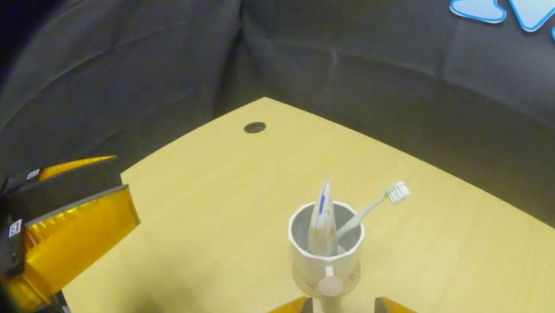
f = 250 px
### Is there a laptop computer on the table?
No, there is no laptop computer on the table.

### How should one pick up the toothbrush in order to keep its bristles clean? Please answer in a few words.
Grip it by the handle.

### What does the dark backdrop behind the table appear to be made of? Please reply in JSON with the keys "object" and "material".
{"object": "dark backdrop", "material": "fabric"}

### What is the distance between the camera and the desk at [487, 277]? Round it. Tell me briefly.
Its depth is about 21 cm.

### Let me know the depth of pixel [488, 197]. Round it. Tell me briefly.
Estimated at 34 cm.

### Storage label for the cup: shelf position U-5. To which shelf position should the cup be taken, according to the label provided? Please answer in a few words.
Shelf position U-5.

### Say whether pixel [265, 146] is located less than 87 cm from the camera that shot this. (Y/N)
Y

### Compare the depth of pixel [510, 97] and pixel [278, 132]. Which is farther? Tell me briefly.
Pixel [278, 132], by depth.

